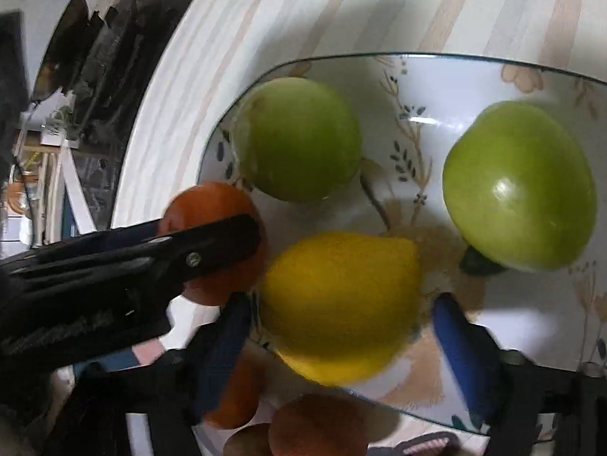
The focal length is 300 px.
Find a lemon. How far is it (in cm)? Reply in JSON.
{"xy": [341, 306], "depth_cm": 9.1}
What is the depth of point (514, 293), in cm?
11.5
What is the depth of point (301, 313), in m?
0.093
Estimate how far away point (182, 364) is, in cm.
6.9
